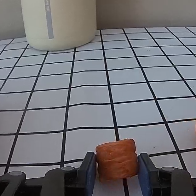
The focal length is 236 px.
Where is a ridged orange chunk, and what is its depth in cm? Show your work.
Location: (115, 160)
Endpoints: (114, 141), (120, 179)
Span in pixels = √((120 − 114)² + (179 − 141)²) = 38 px
Real span ≈ 2.4 cm
Distance from the camera = focal length × real span / span in pixels = 236 × 2.4 / 38 = 14.9 cm
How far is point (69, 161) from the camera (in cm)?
18.1
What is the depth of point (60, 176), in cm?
9.3
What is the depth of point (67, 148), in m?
0.194
